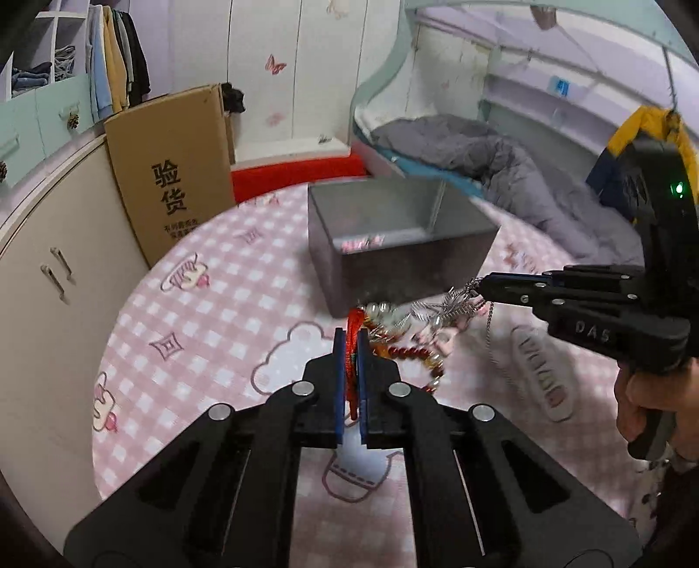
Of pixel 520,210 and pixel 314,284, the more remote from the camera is pixel 520,210.
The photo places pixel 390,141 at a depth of 130 centimetres.
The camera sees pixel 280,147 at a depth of 137 centimetres.
